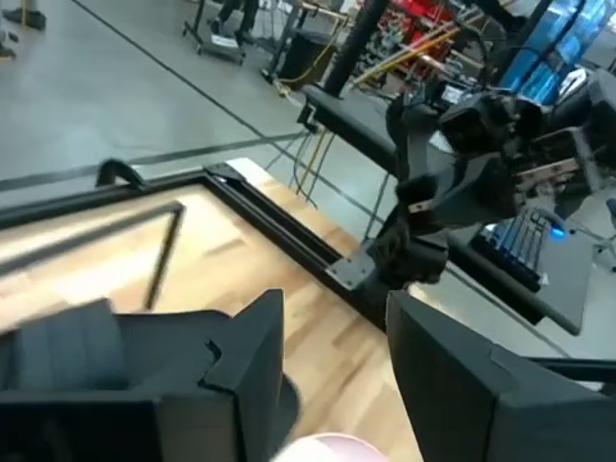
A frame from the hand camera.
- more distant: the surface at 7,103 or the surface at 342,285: surface at 7,103
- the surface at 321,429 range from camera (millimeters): 459
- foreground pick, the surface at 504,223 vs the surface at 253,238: surface at 253,238
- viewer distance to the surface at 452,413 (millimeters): 71
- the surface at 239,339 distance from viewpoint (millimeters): 75
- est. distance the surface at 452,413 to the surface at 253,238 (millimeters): 625
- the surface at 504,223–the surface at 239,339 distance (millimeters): 988
